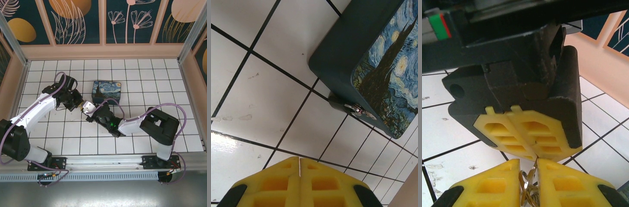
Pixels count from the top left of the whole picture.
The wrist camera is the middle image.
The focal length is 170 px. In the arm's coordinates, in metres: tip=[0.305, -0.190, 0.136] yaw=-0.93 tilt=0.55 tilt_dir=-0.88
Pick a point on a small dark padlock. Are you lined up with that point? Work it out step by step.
Small dark padlock: at (358, 110)
Where the gripper would land: (239, 94)
Error right in the image ≈ 0.138 m
Error up in the image ≈ -0.033 m
Image right, in the arm's axes = (cos(yaw), sin(yaw)) = (cos(-0.93), sin(-0.93)) = (0.598, -0.802)
Image up, in the arm's axes = (-sin(yaw), cos(yaw)) = (0.802, 0.598)
Move = error right * image right + error up * image up = 0.138 * (0.598, -0.802) + (-0.033) * (0.802, 0.598) = (0.056, -0.130) m
New position = tip + move = (0.305, -0.190) + (0.056, -0.130) = (0.361, -0.320) m
Length of the move = sqrt(0.056^2 + (-0.130)^2) = 0.142 m
Lined up (within 0.02 m)? 0.142 >= 0.02, so no
